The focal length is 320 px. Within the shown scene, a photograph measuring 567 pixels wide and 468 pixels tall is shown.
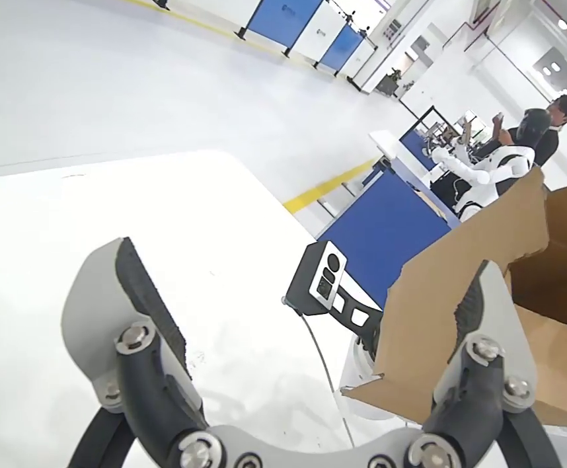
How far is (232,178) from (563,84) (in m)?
7.514

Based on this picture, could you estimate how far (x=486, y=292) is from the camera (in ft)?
0.316

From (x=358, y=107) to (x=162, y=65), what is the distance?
4297 mm

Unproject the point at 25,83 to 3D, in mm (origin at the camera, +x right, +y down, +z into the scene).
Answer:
(-1203, -701, 1530)

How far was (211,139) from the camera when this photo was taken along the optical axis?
221.7 cm

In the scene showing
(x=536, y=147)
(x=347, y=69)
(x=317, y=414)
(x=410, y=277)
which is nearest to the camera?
(x=410, y=277)

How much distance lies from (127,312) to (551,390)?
16.3 centimetres

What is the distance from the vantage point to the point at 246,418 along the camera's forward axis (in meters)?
0.362

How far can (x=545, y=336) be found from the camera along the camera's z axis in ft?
0.430

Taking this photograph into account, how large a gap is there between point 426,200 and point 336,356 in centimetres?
85.0

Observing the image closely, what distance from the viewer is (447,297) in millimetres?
162

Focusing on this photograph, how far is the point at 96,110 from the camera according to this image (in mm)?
1709

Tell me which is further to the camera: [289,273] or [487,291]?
[289,273]

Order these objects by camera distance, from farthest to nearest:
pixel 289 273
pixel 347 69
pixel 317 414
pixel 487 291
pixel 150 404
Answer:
pixel 347 69
pixel 289 273
pixel 317 414
pixel 487 291
pixel 150 404

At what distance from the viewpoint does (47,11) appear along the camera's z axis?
6.706 ft

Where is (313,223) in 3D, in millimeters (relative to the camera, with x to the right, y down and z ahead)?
(222, -78, 2318)

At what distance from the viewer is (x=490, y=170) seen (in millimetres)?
2186

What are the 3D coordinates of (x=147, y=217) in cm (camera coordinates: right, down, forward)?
(-19.9, -2.4, 47.9)

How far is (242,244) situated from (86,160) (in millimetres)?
1244

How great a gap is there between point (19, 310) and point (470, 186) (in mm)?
2709

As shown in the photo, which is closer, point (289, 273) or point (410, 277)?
point (410, 277)

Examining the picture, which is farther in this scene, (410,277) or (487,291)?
(410,277)

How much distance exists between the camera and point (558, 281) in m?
0.153
